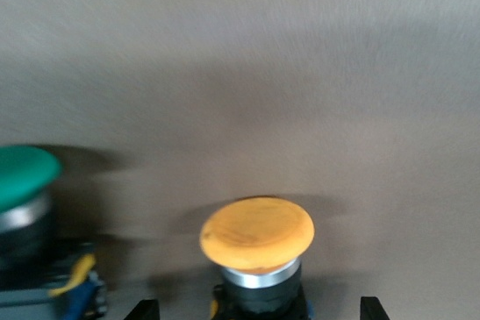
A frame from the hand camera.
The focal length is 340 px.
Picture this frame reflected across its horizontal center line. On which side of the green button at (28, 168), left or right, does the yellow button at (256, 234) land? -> right
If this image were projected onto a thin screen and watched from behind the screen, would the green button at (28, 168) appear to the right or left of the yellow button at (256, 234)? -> right
